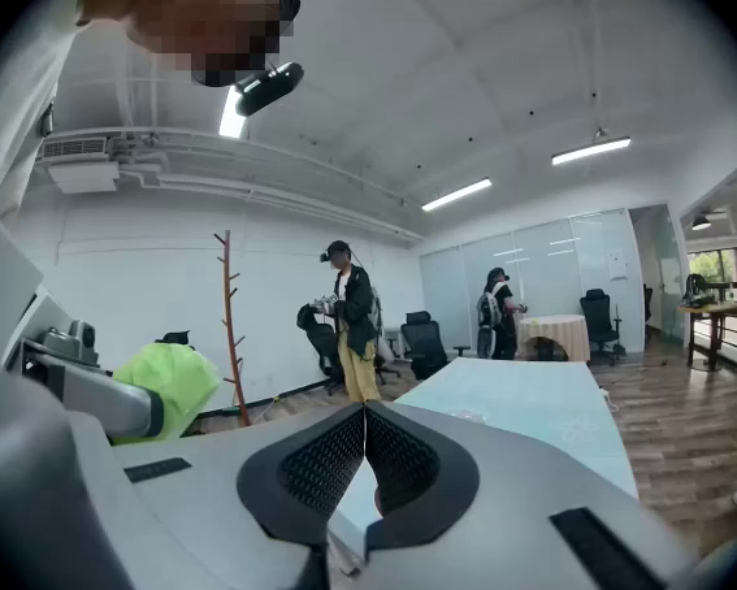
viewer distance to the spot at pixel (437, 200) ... 282.4 cm
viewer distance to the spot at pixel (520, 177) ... 267.8 cm
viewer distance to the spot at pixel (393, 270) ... 405.4 cm
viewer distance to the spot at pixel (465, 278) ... 355.7 cm
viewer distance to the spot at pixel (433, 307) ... 407.0 cm
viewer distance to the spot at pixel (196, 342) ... 178.5 cm
